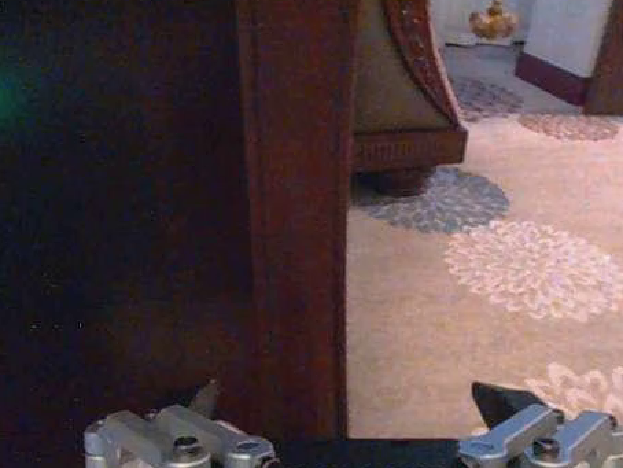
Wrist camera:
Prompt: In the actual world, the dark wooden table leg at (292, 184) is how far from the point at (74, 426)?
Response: Approximately 0.245 m.

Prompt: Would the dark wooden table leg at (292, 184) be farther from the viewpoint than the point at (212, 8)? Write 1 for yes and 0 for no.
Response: 1

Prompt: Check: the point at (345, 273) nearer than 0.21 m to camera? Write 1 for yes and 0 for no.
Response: 0

